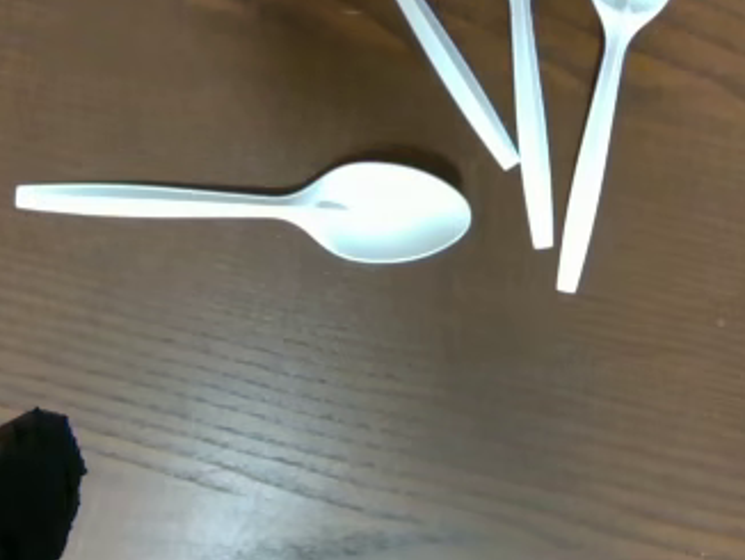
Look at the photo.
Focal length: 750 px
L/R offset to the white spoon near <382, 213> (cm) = left: 1.3
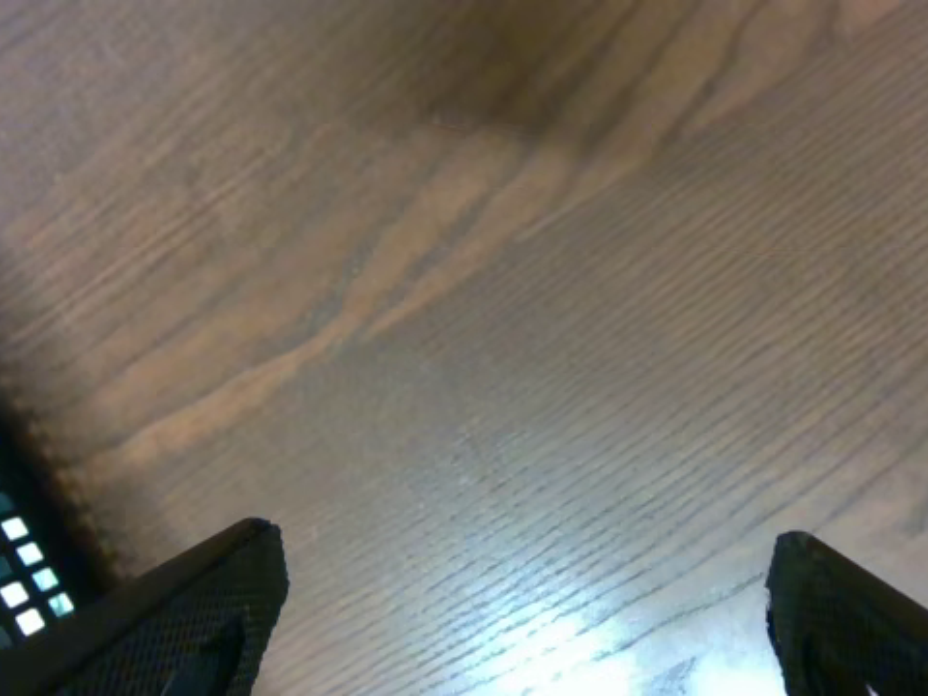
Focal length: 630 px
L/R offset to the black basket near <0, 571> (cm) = left: 20.2
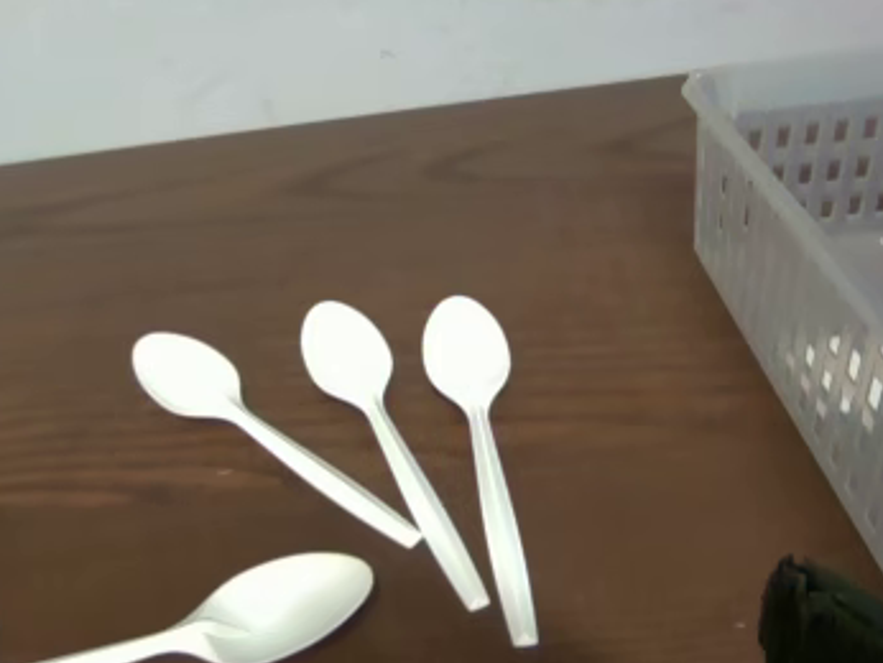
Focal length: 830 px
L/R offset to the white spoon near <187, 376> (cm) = left: 8.0
